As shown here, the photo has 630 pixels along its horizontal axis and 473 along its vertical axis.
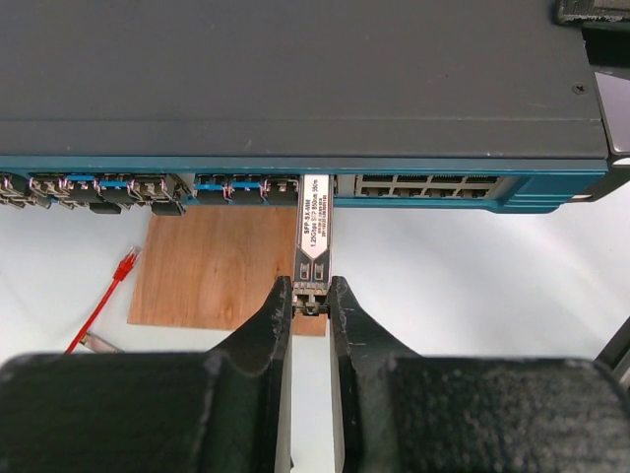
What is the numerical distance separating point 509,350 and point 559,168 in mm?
342

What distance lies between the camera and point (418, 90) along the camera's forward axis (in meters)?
0.151

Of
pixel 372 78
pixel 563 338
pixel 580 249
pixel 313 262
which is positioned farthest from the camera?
pixel 580 249

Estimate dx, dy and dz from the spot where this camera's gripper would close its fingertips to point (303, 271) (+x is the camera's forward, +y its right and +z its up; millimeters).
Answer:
(-17, -3, 7)

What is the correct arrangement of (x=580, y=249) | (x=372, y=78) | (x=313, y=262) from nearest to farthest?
(x=313, y=262)
(x=372, y=78)
(x=580, y=249)

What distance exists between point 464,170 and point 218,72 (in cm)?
10.6

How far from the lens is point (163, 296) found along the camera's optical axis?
0.434 meters

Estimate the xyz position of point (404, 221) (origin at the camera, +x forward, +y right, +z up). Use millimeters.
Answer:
(470, 105, 22)

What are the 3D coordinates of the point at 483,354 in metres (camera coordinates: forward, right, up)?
(0.420, 0.182, -0.126)

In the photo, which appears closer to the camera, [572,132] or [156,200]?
[572,132]

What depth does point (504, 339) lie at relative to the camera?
42.4cm

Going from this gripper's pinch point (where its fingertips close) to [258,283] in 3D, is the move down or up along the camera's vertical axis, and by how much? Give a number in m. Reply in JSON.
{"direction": "down", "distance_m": 0.032}

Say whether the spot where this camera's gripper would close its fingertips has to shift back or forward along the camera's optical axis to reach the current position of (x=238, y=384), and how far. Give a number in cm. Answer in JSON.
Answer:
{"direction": "back", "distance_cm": 10.5}

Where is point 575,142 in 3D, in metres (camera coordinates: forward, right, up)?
(0.140, 0.095, 0.036)

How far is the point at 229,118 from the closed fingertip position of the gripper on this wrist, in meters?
0.073

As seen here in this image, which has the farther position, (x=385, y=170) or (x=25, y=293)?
(x=25, y=293)

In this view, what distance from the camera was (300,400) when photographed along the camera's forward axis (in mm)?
408

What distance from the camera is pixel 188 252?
449 mm

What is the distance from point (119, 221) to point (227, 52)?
14.88 inches

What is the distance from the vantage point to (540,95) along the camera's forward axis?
0.485ft

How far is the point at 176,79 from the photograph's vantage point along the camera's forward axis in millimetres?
159

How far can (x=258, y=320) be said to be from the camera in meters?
0.099

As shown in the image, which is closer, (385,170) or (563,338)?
(385,170)

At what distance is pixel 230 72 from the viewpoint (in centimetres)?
15.8

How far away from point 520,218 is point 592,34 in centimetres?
34.1

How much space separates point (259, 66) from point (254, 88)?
1.1 centimetres

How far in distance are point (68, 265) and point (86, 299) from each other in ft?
0.163
